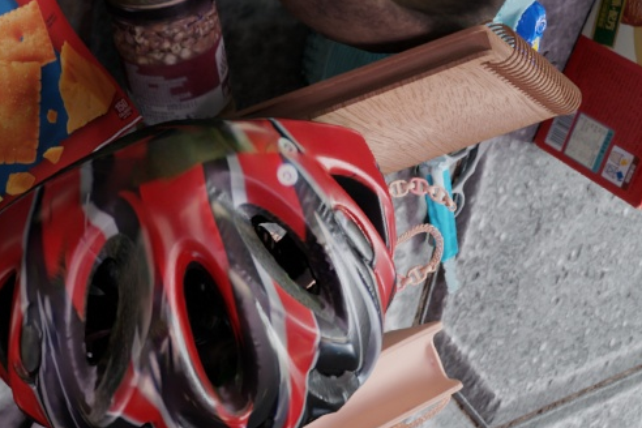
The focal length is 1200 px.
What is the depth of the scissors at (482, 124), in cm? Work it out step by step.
Edges: (552, 65), (425, 220)
Physical span across the line of sight ~ 15.2 cm
Span in the image = sqrt((552 - 425)**2 + (220 - 65)**2) = 200 px
Distance = focal length * physical span / span in the image = 1200 * 15.2 / 200 = 91.2 cm
